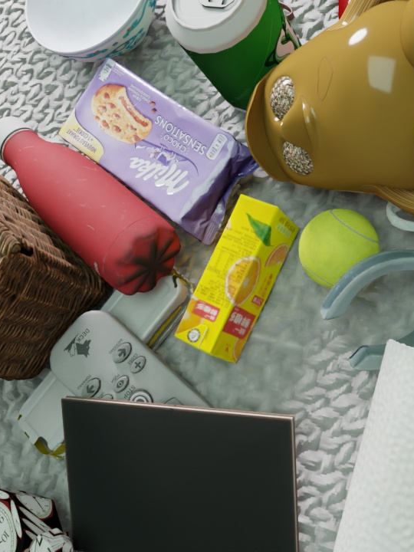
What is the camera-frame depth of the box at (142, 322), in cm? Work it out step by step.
Edges: (177, 272), (30, 441)
Physical size parallel to the image plane ≈ 20.7 cm
Size in the image = √((177 - 30)² + (441 - 272)²) = 224 px
Focal length ≈ 700 px
Distance = focal length · physical size / size in the image = 700 · 20.7 / 224 = 64.7 cm
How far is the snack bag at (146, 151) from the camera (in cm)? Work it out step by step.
Edges: (75, 104), (231, 206)
Physical size parallel to the image plane ≈ 17.7 cm
Size in the image = √((231 - 75)² + (206 - 104)²) = 186 px
Distance = focal length · physical size / size in the image = 700 · 17.7 / 186 = 66.6 cm
